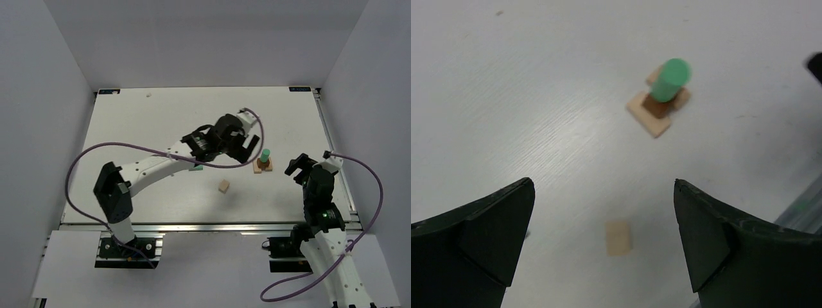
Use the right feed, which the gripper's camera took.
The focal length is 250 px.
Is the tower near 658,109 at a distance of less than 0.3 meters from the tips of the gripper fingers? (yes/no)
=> yes
